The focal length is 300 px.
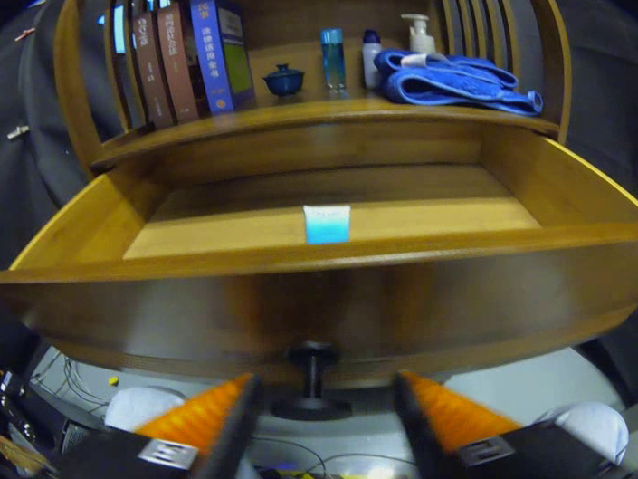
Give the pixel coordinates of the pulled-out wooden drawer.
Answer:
(340, 293)

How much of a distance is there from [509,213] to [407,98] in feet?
0.572

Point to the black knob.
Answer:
[310, 380]

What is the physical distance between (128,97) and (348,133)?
33.6 cm

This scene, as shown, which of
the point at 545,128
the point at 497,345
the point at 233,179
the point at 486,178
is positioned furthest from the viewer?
the point at 233,179

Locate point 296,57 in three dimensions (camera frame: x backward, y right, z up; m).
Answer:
(-0.468, -0.047, 0.404)

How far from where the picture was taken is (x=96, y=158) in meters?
0.268

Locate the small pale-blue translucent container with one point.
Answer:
[328, 223]

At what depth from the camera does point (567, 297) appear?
0.117 metres

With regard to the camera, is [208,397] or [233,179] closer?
[208,397]

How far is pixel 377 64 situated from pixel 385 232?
23.6cm

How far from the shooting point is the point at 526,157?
255mm

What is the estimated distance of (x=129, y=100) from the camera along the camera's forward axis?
331mm

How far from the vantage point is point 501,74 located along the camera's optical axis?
0.246 m

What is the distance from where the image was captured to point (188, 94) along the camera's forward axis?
0.373m

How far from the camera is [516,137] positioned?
264mm

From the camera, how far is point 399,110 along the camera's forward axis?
0.764 feet

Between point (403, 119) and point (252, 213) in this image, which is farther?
point (252, 213)

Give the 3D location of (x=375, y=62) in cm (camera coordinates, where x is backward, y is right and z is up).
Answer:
(-30.6, 6.7, 25.7)

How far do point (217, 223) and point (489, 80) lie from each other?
35.5 cm
